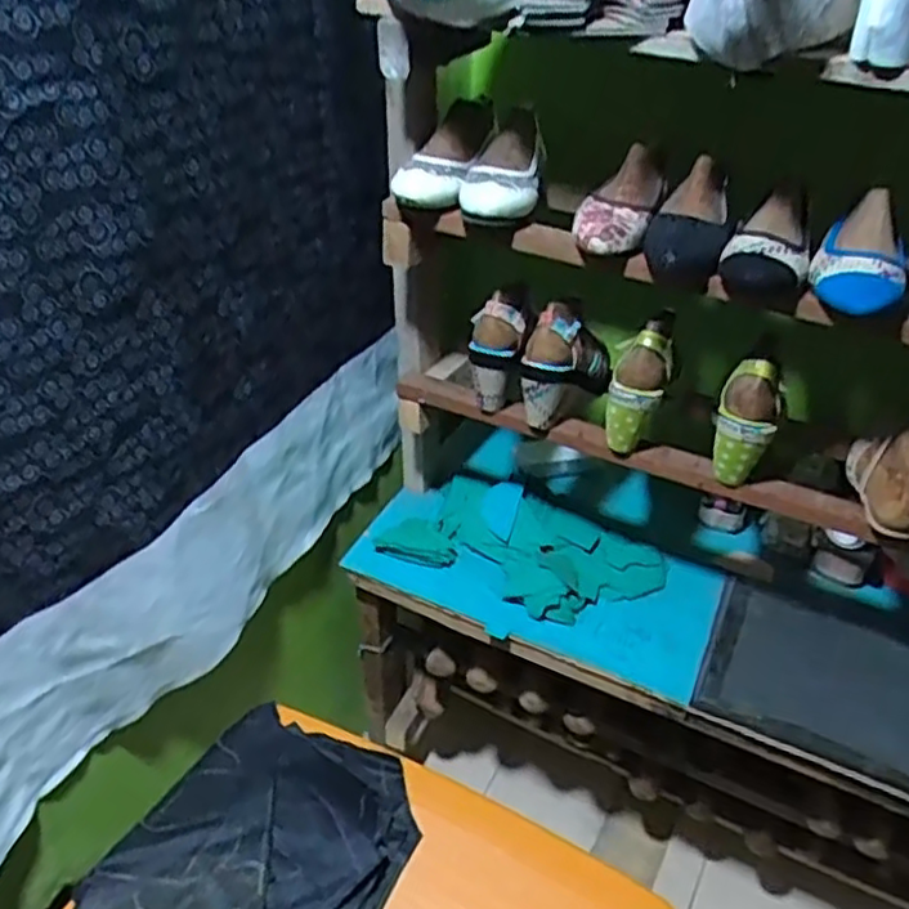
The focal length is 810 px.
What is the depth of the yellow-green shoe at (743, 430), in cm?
90.7
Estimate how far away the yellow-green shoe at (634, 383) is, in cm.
94.4
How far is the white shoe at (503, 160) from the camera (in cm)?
90.3
